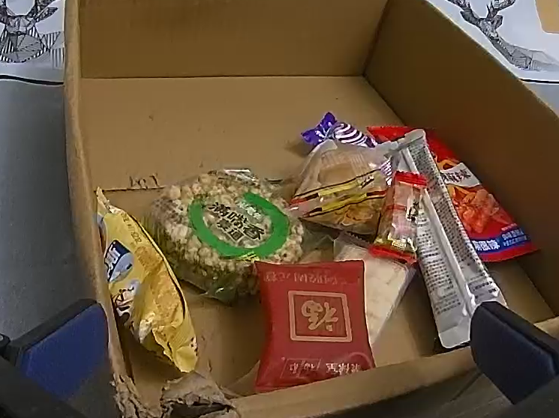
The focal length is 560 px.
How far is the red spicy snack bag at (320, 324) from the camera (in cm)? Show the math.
True span ≈ 4.7 cm
Edge pixels: (268, 326), (365, 324)
Apparent span = √((365 - 268)² + (326 - 324)²) = 97 px
Depth = focal length · true span / apparent span = 560 · 4.7 / 97 = 27.1 cm
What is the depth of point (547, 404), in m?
0.072
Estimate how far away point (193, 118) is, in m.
0.430
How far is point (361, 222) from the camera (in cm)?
32.8
